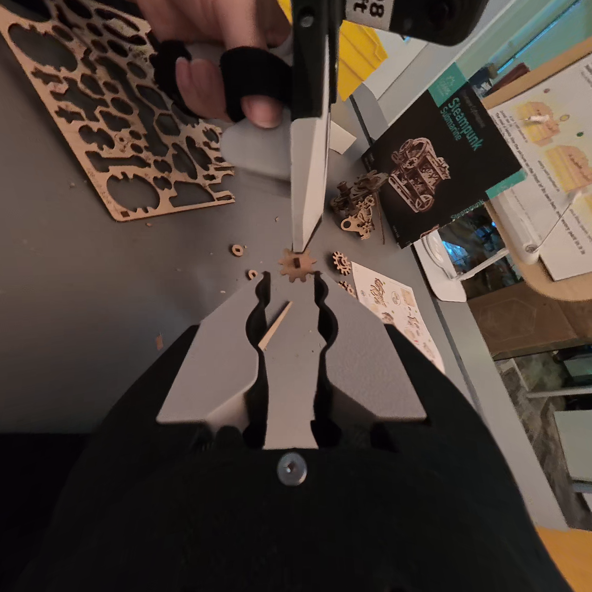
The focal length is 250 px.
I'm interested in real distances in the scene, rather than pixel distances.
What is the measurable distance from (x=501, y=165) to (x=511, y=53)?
446.4 centimetres

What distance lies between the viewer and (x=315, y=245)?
0.907ft

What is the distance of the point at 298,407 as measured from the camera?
187 millimetres

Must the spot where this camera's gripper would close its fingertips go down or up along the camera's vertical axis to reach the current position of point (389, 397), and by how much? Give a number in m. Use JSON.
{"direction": "down", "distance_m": 0.041}

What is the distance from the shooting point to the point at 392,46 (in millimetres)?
2570

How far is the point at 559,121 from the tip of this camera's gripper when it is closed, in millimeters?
477

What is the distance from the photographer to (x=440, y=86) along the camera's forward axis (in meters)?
0.359

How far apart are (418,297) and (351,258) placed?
0.510ft

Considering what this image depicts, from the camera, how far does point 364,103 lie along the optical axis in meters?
0.629

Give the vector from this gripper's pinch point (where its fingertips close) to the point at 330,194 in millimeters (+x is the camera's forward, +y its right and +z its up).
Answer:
(189, 49, 127)

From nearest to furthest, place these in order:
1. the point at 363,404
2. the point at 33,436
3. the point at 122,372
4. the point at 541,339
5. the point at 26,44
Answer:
the point at 363,404
the point at 33,436
the point at 122,372
the point at 26,44
the point at 541,339

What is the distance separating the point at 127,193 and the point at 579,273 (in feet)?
1.604

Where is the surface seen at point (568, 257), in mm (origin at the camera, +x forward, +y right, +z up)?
(316, 347, 49)

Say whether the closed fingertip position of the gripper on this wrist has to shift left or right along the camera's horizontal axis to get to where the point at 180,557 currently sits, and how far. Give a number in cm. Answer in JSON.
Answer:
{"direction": "left", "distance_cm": 1.7}

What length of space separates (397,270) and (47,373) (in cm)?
38.9

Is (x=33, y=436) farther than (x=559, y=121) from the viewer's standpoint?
No

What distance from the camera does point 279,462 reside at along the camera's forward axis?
0.052 metres

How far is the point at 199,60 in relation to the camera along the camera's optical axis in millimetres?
142

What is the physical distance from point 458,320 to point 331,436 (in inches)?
15.30

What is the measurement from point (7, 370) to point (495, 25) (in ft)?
12.787

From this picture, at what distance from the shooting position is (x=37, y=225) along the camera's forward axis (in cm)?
13.2

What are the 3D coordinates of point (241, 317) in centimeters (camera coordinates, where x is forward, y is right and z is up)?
(9.8, -2.2, -0.9)

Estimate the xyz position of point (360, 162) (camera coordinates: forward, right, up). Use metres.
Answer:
(0.460, 0.120, 0.248)

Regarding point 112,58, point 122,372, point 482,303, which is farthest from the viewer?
point 482,303

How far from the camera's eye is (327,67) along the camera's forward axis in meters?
0.122

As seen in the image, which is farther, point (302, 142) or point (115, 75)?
point (115, 75)

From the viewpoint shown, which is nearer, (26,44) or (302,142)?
(302,142)
